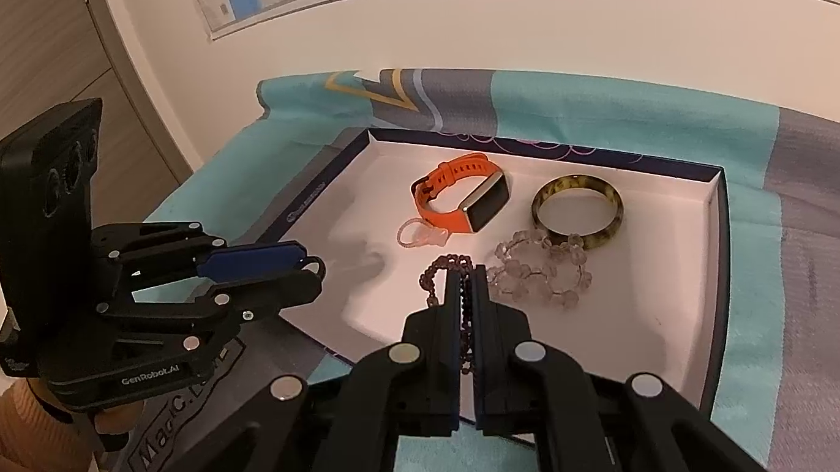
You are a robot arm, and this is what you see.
Input: Does the orange smartwatch located at x=488, y=199 surpass 10 cm in width?
Output: No.
Input: What's the z-distance of the orange smartwatch located at x=488, y=199 from the camera?
Output: Somewhere near 24.8 cm.
